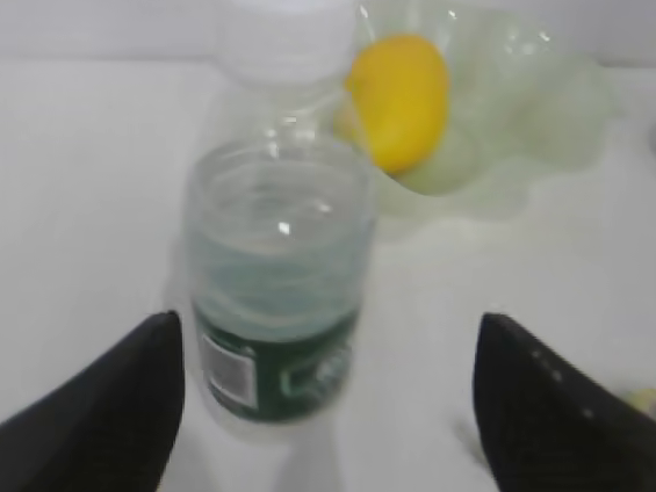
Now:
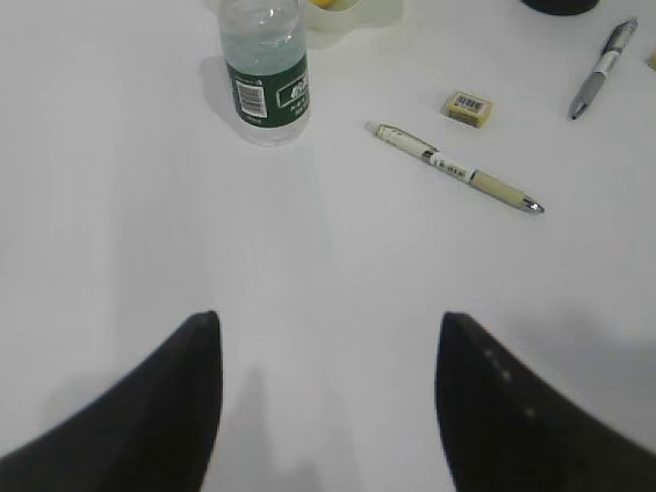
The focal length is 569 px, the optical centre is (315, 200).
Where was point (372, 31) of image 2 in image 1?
[473, 226]
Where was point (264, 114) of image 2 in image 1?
[251, 402]
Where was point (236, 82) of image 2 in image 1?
[204, 337]
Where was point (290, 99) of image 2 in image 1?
[313, 382]
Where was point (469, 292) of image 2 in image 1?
out of view
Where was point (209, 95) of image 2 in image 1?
[174, 301]
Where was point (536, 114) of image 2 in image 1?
out of view
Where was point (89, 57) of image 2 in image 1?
[5, 195]
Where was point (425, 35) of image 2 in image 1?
[567, 248]
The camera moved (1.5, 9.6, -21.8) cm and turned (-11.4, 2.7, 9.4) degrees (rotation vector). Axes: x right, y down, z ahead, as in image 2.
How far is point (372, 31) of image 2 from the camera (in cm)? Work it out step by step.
Match in image 1: (473, 226)
Lens distortion: small
Corrected for the turn = (473, 226) rotated by (11.4, -2.7, -9.4) degrees = (439, 89)
Disparity in x = 439 - 372 = 67 px
Pixels from centre = 439 - 315 = 124 px
Depth = (focal length * move right - pixels from centre * move ahead) / disparity = (569 * 1.5 - 124 * (-21.8)) / 67 = (853.5 - (-2703.2)) / 67 = 3556.7 / 67 = 53.1 cm
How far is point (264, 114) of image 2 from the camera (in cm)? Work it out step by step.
Match in image 1: (251, 402)
Lens distortion: small
Corrected for the turn = (251, 402) rotated by (11.4, -2.7, -9.4) degrees = (251, 292)
Disparity in y = 292 - 114 = 178 px
Pixels from centre = 292 - 200 = 92 px
Depth = (focal length * move down - pixels from centre * move ahead) / disparity = (569 * 9.6 - 92 * (-21.8)) / 178 = (5462.4 - (-2005.6)) / 178 = 7468 / 178 = 42.0 cm
